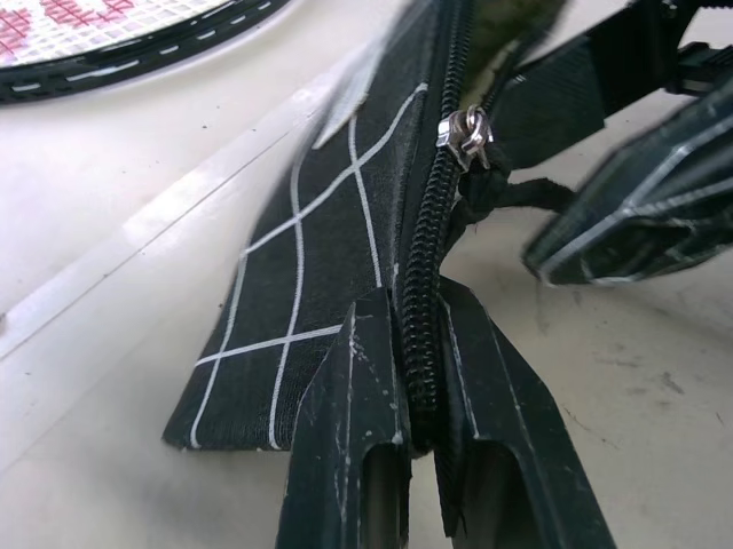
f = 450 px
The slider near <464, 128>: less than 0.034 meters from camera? no
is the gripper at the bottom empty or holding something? holding something
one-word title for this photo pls Zipper
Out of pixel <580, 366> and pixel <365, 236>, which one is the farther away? Pixel <580, 366>, it's more distant.
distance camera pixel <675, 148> It's about 0.082 meters away.
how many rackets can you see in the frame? just one, partly in view
